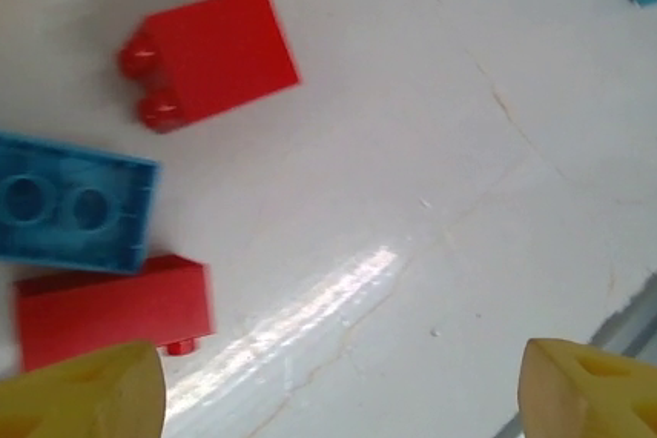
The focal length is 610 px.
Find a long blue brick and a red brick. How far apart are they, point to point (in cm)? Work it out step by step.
Long blue brick: pixel (8, 194), depth ≈ 15.4 cm
Red brick: pixel (212, 56), depth ≈ 16.9 cm
Offset in the image plane ≈ 6.2 cm
Depth offset = 16.9 - 15.4 = 1.5 cm
Straight-line distance = sqrt(offset in the image plane^2 + depth offset^2) = sqrt(6.2^2 + 1.5^2) = 6.4 cm
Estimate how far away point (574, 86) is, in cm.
28.3
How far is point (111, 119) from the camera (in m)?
0.18
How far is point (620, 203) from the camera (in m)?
0.29
